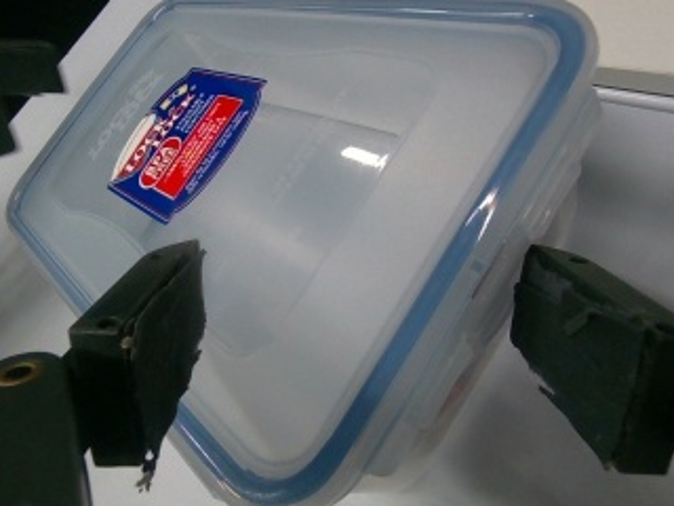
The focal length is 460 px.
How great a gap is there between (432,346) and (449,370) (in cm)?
1.1

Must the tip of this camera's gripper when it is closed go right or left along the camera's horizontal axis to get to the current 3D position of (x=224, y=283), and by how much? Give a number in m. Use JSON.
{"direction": "left", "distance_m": 0.031}

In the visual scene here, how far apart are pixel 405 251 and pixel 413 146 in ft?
0.083

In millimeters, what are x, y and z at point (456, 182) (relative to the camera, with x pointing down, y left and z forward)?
(-14, -24, 94)

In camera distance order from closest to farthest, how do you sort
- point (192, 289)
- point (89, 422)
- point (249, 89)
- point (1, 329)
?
1. point (89, 422)
2. point (192, 289)
3. point (249, 89)
4. point (1, 329)

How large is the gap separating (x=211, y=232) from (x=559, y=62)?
8.8 cm

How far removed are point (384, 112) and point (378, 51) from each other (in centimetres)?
2.1

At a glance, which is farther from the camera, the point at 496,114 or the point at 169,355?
the point at 496,114

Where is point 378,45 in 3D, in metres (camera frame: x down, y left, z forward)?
(-0.054, -0.011, 0.120)

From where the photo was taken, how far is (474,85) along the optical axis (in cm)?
10.2

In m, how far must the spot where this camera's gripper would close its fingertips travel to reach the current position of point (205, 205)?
0.044

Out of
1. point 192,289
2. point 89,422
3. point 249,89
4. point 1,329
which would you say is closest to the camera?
point 89,422

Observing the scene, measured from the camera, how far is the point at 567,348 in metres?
0.079

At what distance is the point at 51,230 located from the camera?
0.159 metres

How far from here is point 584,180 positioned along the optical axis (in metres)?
0.151

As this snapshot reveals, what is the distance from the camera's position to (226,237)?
0.115 metres

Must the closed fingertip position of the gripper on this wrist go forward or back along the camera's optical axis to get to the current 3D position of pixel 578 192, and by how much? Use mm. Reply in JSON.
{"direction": "forward", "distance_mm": 37}

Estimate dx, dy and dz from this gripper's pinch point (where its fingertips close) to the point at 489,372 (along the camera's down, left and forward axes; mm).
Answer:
(29, -42, 26)

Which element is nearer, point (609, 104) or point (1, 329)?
point (609, 104)

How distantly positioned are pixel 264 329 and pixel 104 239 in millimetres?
71

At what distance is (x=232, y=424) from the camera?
98 mm

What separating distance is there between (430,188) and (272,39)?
0.270 feet

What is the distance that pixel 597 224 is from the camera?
143 millimetres

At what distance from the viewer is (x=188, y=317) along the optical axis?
0.085 m

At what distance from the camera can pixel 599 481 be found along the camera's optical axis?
4.58 inches

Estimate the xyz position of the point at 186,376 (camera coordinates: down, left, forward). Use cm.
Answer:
(2.3, 2.8, 8.3)

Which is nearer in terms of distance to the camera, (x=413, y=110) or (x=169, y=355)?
(x=169, y=355)
